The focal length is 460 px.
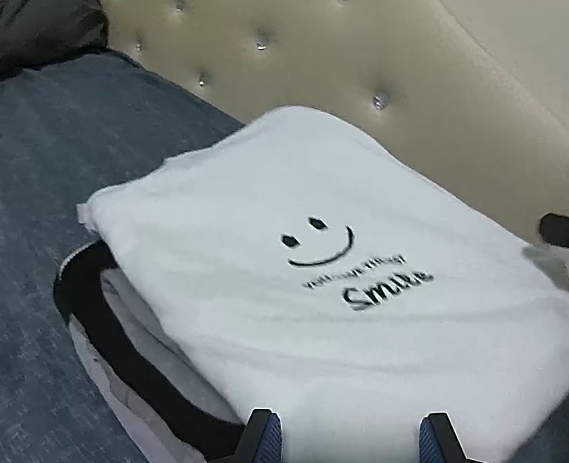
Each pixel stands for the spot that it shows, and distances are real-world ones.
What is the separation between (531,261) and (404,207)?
83mm

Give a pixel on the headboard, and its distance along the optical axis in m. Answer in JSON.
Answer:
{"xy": [317, 41], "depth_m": 0.526}

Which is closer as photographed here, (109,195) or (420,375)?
(420,375)

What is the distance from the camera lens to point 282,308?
188 mm

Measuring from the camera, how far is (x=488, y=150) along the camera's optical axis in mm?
435

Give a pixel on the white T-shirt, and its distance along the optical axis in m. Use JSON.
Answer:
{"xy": [324, 276], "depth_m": 0.211}

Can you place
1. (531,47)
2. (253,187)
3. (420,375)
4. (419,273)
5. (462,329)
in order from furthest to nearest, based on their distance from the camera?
1. (531,47)
2. (253,187)
3. (419,273)
4. (462,329)
5. (420,375)

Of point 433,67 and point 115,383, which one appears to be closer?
point 115,383

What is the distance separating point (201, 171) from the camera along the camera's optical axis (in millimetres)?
291

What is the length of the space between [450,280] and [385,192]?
0.269 ft

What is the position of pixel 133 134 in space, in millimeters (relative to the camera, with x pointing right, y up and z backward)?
(-209, 138, -603)

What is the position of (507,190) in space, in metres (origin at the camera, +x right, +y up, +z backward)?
(0.227, 0.049, -0.434)

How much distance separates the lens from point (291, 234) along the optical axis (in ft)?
0.785

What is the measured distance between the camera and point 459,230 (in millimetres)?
256

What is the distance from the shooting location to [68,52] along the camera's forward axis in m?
0.732

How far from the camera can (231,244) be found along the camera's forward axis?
23.3 cm

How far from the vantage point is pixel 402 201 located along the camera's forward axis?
271 mm

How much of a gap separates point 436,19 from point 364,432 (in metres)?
0.435

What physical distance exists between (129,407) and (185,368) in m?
0.093
